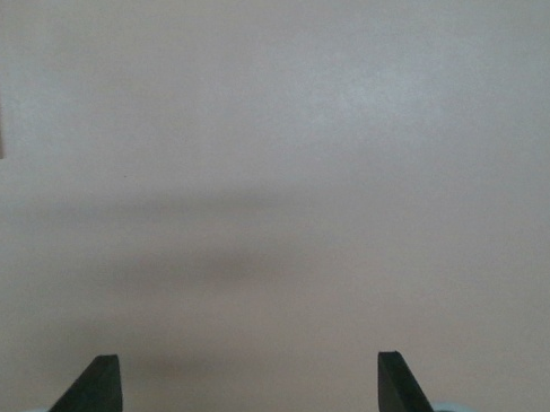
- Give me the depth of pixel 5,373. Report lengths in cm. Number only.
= 67.8
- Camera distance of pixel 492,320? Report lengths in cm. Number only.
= 62.9
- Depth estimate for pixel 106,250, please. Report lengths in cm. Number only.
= 63.9
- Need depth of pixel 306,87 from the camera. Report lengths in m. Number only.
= 0.590
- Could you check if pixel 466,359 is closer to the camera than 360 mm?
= no
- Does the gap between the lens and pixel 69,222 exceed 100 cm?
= no
